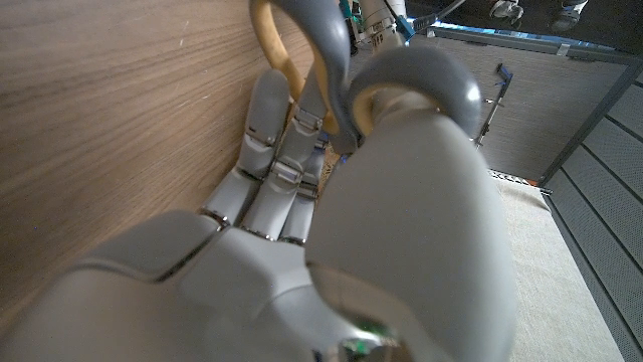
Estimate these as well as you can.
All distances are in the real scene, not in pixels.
[INFO] point (510, 37)–point (231, 22) distance: 1.859m.
[INFO] farther from camera (point (510, 37) vs point (125, 123)): Point (510, 37).
[INFO] measured depth of point (231, 22): 0.264m.
